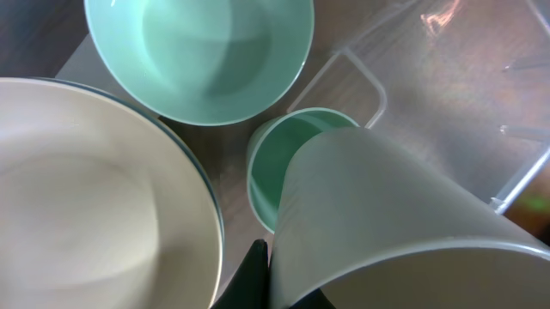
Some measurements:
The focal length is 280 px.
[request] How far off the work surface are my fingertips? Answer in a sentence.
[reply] The tips are 0.149 meters up.
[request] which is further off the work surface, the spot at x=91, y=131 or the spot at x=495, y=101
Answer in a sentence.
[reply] It's the spot at x=91, y=131.
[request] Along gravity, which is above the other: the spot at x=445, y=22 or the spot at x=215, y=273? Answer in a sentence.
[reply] It's the spot at x=215, y=273.
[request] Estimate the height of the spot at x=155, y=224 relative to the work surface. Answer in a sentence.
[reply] It's 0.022 meters up.
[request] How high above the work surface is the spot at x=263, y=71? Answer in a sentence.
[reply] It's 0.030 meters up.
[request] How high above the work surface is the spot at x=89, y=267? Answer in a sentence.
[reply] It's 0.027 meters up.
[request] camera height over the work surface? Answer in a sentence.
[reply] It's 0.234 meters up.
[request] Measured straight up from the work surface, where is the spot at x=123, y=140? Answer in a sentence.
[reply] Its height is 0.034 meters.
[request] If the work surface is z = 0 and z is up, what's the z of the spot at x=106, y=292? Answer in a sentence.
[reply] It's 0.030 meters up.
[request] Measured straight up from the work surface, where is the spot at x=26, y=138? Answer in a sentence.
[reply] Its height is 0.032 meters.
